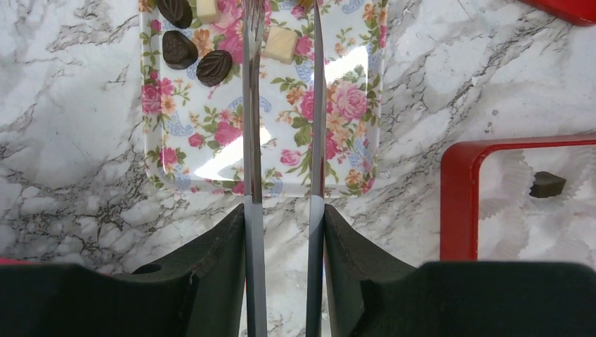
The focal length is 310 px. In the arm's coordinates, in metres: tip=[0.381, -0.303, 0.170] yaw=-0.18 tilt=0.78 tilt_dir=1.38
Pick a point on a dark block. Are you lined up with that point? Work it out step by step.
Dark block: pixel (549, 184)
Spot straight below the gripper: (290, 178)
Error right in the picture ≈ 0.236 m
Error up in the picture ≈ -0.004 m
Picture right, in the arm's axes = (cos(yaw), sin(yaw)) = (cos(-0.18), sin(-0.18)) = (0.984, -0.179)
Picture up, in the arm's axes = (-sin(yaw), cos(yaw)) = (0.179, 0.984)
Move = error right · picture right + error up · picture up = 0.236 · (0.984, -0.179) + (-0.004) · (0.179, 0.984) = (0.232, -0.046) m
Target = tip + move = (0.381, -0.303) + (0.232, -0.046) = (0.613, -0.349) m
Length of the move = √(0.232² + (-0.046)²) = 0.237 m
Lined up (within 0.02 m)? 0.237 ≥ 0.02, so no
